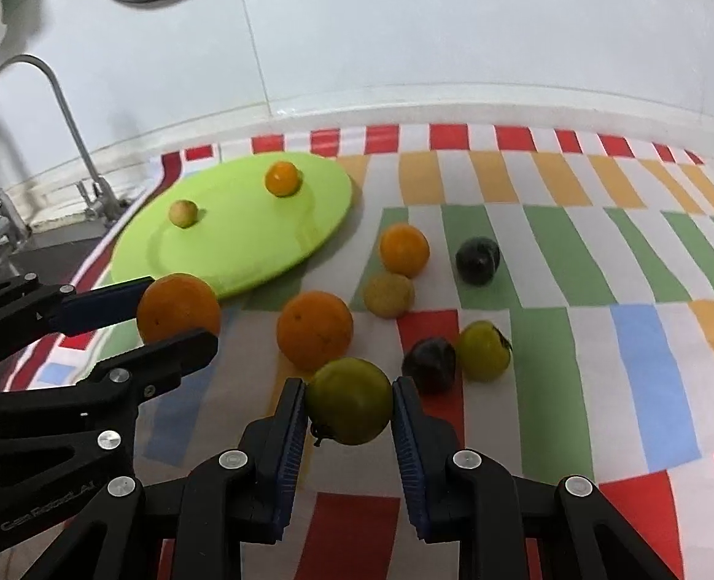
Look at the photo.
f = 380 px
### Where in the image do you see a tan fruit, and how far from the camera (in cm)?
column 389, row 294, 21 centimetres

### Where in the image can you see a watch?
no watch visible

### How much larger is the depth of point column 314, row 62 than that of the yellow-green fruit near column 482, row 349? (in cm) Just the number.
19

